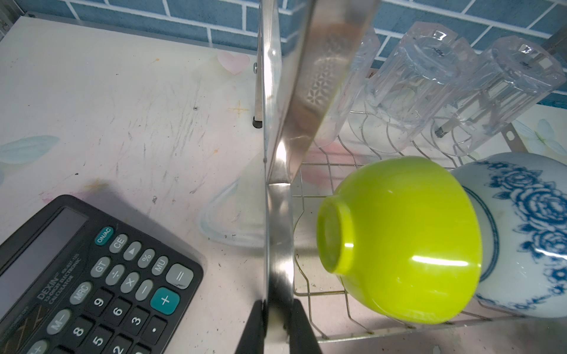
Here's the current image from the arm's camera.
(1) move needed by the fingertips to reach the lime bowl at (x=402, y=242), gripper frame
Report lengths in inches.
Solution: 2.4 in right, 1.0 in up, 0.5 in forward.
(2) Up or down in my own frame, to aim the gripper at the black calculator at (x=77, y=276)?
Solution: Down.
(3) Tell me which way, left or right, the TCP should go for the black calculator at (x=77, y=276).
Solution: Left.
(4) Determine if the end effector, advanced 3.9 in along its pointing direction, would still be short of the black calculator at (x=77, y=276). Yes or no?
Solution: No.
